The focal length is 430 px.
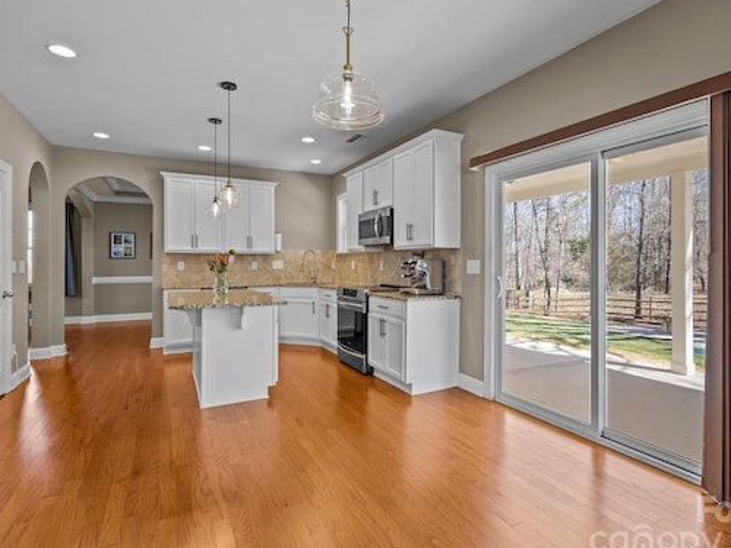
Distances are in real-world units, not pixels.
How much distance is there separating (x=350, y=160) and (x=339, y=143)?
0.84 meters

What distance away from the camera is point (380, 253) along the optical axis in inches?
223

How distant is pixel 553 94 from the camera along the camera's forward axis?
3.04 metres

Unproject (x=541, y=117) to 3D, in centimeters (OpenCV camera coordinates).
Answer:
(133, -118, 315)

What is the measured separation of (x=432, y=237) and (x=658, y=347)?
6.46ft

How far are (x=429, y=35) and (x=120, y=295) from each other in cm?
840

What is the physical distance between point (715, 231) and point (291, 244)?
18.7 feet

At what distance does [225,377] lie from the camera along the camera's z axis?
3606 mm

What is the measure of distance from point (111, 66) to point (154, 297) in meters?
3.47

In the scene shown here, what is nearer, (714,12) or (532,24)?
(714,12)

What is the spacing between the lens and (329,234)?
282 inches

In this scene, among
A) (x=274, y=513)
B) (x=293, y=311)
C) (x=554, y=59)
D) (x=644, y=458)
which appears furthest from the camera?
(x=293, y=311)

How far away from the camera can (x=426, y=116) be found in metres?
4.32

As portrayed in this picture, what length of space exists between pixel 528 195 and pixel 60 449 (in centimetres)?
375

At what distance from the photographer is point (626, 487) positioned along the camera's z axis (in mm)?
2224

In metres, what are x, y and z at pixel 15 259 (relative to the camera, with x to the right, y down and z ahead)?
(-3.39, -0.14, 4.26)

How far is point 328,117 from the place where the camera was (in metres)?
2.20

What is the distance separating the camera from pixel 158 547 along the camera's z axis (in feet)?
5.93

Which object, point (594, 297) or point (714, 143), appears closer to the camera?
point (714, 143)

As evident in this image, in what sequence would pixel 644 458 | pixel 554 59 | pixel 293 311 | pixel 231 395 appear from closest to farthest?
pixel 644 458
pixel 554 59
pixel 231 395
pixel 293 311

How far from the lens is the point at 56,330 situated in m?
5.47

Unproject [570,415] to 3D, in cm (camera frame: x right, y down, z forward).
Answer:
(150, 103, 306)

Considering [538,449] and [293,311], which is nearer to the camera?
[538,449]
